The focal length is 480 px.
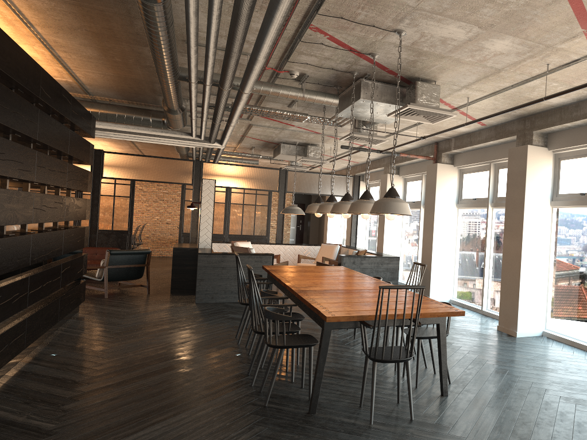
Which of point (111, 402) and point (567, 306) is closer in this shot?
point (111, 402)

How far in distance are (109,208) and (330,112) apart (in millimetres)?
7799

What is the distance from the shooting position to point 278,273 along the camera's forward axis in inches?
246

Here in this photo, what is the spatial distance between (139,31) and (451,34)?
2.86 meters

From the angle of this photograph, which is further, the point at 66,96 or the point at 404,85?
the point at 66,96

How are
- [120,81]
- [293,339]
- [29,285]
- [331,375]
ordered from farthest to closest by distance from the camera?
[120,81] → [29,285] → [331,375] → [293,339]

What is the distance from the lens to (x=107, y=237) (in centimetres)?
1349

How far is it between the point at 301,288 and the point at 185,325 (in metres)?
2.60

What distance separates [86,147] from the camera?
7.50m

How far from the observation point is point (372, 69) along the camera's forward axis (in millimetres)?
4624

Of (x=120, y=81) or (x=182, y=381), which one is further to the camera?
(x=120, y=81)

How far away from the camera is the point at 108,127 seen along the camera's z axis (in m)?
8.65

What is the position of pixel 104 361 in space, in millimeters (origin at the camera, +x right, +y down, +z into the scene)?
(-1722, 1366, 5369)

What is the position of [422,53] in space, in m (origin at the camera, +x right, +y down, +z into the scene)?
(1.17, -1.58, 4.39)

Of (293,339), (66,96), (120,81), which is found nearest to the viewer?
(293,339)

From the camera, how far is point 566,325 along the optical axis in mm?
5701

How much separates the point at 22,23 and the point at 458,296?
7124 millimetres

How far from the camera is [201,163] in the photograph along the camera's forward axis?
503 inches

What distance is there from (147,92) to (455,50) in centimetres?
478

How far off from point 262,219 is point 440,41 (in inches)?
409

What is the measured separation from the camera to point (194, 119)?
7121 millimetres

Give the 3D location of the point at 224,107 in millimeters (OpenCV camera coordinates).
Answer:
(-744, -1305, 6059)

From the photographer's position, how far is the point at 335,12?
12.5 ft
